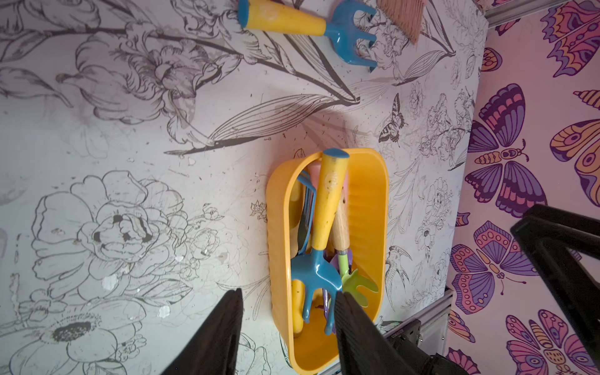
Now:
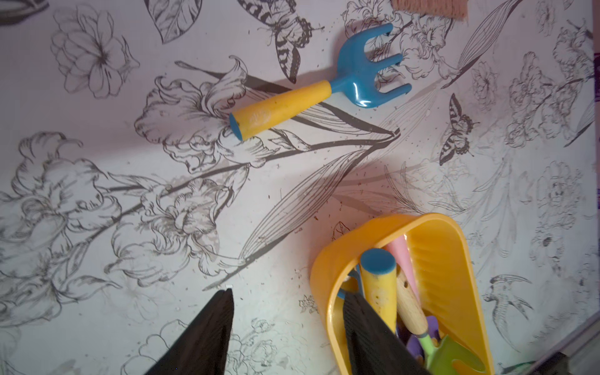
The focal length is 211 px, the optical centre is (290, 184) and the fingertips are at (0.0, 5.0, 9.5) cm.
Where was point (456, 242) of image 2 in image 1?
[382, 188]
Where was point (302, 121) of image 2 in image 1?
[295, 46]
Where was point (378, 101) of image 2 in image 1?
[353, 61]
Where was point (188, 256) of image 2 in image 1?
[159, 110]
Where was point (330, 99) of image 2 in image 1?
[319, 41]
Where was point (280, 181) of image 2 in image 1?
[264, 86]
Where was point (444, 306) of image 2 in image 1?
[359, 245]
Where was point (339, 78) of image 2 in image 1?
[333, 24]
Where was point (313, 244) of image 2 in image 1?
[276, 157]
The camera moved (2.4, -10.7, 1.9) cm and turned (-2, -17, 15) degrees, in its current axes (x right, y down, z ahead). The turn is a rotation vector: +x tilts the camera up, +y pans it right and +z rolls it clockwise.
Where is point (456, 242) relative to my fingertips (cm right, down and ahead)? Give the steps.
In image 1: (382, 188)
Lens distortion: small
With the camera's turn undone = (382, 188) rotated by (2, 17, -15) degrees = (466, 142)
Parallax in y = 142 - 242 = -100 px
Pixels from centre = 142 - 184 = -42 px
Depth = (focal length × move down - pixels from centre × move ahead) / parallax = (211 × (-10.7) - (-42) × 1.9) / (-100) = (-2257.7 - (-79.8)) / (-100) = -2177.9 / (-100) = 21.8 cm
Right of the camera ≈ 17.3 cm
Down from the camera ≈ 5.7 cm
From the fingertips = (right, down, depth) - fingertips = (17.3, 5.7, 21.8) - (0.0, 5.0, 9.5) = (17.3, 0.7, 12.3) cm
Would closing now pinch that exact spot? no
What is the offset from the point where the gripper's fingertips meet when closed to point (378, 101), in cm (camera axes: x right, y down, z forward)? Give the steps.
In image 1: (353, 61)
Lens distortion: small
With the camera's turn undone = (353, 61) rotated by (2, 17, -15) degrees = (389, 12)
Parallax in y = 12 - 101 = -89 px
Pixels from centre = 12 - 184 = -172 px
Depth = (focal length × move down - pixels from centre × move ahead) / parallax = (211 × (-10.7) - (-172) × 1.9) / (-89) = (-2257.7 - (-326.8)) / (-89) = -1930.9 / (-89) = 21.7 cm
Right of the camera ≈ 9.1 cm
Down from the camera ≈ -8.1 cm
From the fingertips = (right, down, depth) - fingertips = (9.1, -8.1, 21.7) - (0.0, 5.0, 9.5) = (9.1, -13.1, 12.2) cm
Would closing now pinch that exact spot? no
